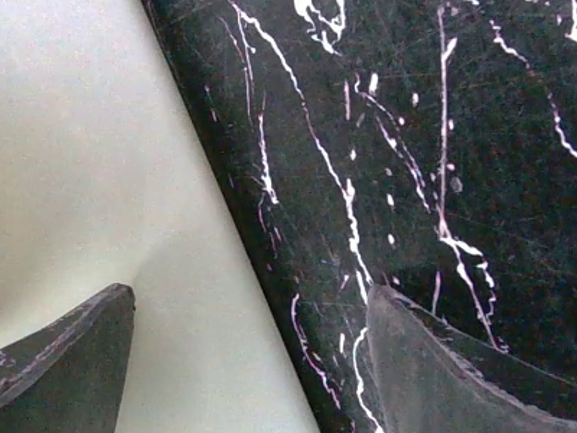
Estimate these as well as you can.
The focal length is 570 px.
how far between the surface at (328, 178) and the surface at (244, 149) 3.7 cm
How much is the distance from the surface at (449, 282) to the surface at (293, 227)? 5.4 cm
If you stretched a string from the surface at (67, 111) straight to the surface at (139, 321), how long would it be? 6.0 cm
Is the surface at (244, 149) more remote from the camera than the surface at (328, 178)? yep
